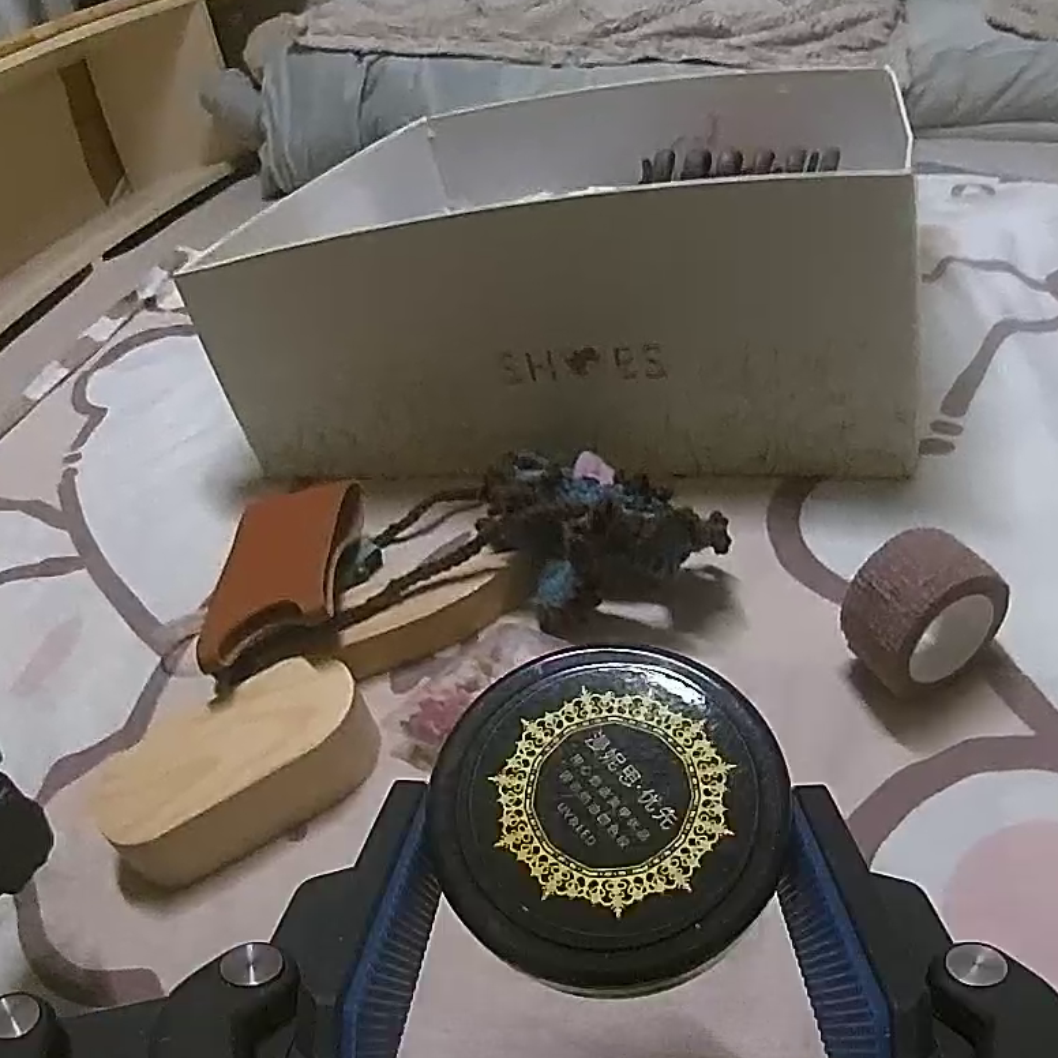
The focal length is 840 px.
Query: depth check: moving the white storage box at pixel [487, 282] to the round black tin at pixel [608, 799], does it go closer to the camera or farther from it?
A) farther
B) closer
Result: B
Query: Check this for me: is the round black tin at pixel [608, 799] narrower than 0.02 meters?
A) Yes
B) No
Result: B
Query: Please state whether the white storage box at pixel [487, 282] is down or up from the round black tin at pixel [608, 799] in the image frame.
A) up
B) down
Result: A
